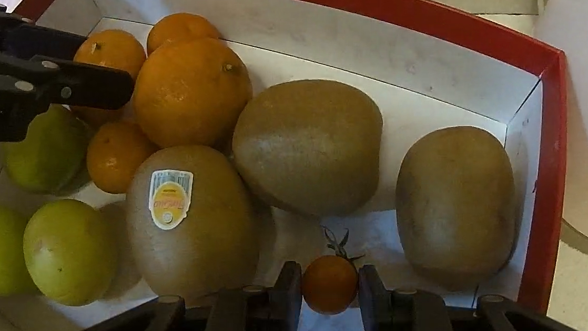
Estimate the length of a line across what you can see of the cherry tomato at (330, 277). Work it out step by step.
Real size ~ 2.3 cm
Opposite edges: (330, 254), (330, 314)
Apparent size = 314 - 254 = 60 px
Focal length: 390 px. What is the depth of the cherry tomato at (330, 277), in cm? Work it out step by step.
Distance = focal length * real size / apparent size = 390 * 2.3 / 60 = 14.9 cm
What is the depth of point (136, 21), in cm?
24.2
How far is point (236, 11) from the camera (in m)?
0.207
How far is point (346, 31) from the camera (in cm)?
19.5
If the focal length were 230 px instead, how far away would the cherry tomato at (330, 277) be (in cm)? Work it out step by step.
Distance = focal length * real size / apparent size = 230 * 2.3 / 60 = 8.8 cm
